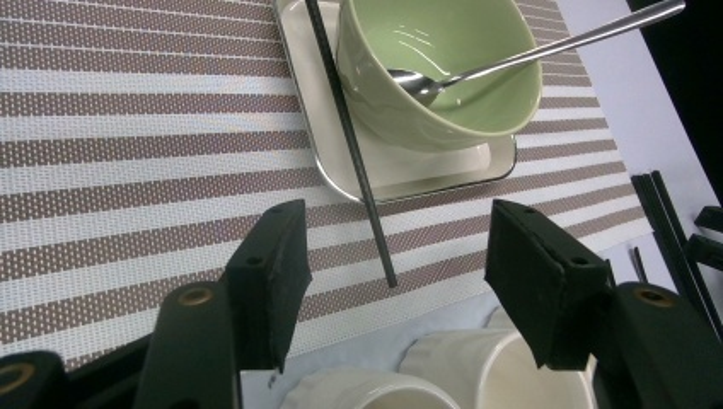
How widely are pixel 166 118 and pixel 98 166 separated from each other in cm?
3.7

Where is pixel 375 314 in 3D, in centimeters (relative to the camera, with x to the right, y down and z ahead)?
(0.7, 5.9, 19.9)

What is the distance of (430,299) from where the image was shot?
0.22 metres

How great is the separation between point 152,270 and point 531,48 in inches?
9.17

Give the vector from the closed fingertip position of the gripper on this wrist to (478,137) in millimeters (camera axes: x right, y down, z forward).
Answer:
(45, -39, 61)

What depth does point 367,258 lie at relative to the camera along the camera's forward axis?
0.21 meters

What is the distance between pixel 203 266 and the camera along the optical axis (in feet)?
0.56

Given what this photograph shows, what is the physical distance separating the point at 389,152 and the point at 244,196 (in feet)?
0.30

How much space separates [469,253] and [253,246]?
186 millimetres

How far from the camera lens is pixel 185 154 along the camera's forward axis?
0.18 metres

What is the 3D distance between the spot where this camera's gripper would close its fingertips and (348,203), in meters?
0.10

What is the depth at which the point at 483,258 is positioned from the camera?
0.24 meters

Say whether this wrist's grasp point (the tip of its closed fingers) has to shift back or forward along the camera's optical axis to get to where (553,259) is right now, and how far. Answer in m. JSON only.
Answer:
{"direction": "back", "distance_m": 0.038}

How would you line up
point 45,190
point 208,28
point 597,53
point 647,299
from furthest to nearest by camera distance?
point 597,53 > point 208,28 > point 45,190 > point 647,299

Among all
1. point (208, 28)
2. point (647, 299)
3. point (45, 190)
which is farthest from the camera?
point (208, 28)

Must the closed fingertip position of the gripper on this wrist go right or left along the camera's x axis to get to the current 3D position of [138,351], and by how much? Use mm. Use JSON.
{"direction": "left", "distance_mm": 49}

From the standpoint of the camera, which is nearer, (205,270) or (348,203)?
(205,270)

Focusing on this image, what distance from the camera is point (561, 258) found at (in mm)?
73

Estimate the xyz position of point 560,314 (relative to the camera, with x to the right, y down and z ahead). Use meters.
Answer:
(0.039, 0.022, 0.073)

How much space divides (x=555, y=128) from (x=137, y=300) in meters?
0.33

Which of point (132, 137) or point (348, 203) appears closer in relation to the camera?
point (132, 137)

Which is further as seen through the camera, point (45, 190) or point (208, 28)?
point (208, 28)

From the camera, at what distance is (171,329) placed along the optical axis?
6.0cm

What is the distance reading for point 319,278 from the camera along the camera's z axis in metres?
0.19

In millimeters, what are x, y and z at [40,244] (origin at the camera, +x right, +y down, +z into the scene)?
(-128, 16, 146)

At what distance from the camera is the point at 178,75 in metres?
0.19

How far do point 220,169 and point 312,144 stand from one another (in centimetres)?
4.8
